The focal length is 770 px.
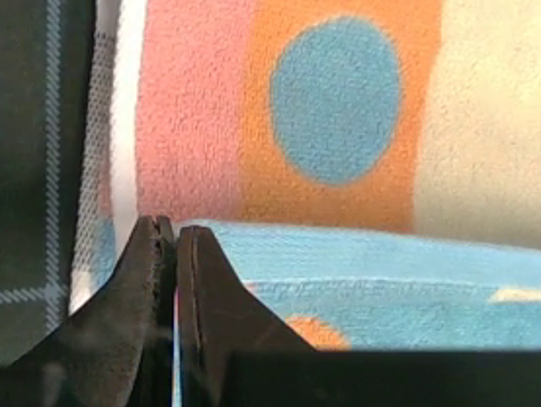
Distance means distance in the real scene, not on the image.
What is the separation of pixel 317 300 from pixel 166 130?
5.9 centimetres

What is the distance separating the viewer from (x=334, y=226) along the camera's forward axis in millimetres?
218

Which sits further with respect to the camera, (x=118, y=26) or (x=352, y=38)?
(x=352, y=38)

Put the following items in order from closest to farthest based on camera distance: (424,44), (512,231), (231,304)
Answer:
1. (231,304)
2. (424,44)
3. (512,231)

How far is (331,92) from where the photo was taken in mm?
213

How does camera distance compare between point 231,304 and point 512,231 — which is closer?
point 231,304

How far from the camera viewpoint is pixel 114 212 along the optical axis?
0.620 feet

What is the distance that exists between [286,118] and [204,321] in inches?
4.67

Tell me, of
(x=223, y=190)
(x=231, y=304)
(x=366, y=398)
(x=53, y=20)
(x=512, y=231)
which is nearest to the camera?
(x=366, y=398)

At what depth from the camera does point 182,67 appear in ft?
0.63

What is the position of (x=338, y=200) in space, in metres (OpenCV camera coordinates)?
(0.019, -0.001, 0.218)

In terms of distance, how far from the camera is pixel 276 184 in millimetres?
208

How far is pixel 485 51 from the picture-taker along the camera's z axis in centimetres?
23.9

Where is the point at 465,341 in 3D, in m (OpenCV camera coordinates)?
(0.058, 0.041, 0.241)

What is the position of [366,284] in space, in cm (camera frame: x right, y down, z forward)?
(2.5, 2.1, 21.0)

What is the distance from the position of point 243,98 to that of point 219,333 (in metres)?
0.12

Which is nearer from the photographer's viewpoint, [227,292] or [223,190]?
[227,292]

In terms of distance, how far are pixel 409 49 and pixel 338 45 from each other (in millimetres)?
24

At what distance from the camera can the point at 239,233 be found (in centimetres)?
18.7

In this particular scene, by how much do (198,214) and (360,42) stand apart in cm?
6.7

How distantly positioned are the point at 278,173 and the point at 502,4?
9.3 cm

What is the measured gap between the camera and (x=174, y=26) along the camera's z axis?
0.19 m

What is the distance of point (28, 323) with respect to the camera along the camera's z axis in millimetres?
186
